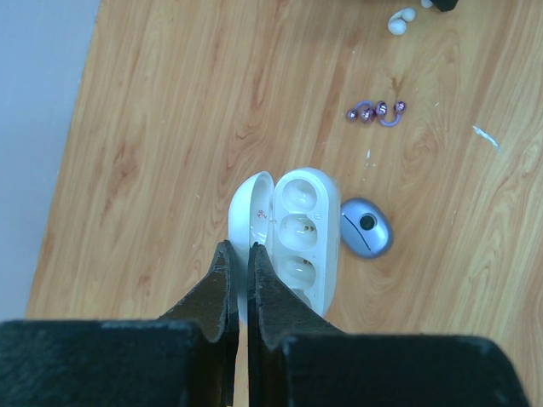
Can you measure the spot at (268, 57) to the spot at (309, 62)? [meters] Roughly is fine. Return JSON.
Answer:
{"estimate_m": 0.05}
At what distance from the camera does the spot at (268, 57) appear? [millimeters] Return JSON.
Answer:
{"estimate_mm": 454}
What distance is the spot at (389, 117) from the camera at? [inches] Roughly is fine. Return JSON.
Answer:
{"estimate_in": 15}
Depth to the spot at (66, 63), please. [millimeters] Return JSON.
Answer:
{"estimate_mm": 574}
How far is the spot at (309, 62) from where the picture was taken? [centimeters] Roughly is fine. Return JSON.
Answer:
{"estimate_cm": 43}
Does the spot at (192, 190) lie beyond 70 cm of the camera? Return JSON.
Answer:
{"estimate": false}
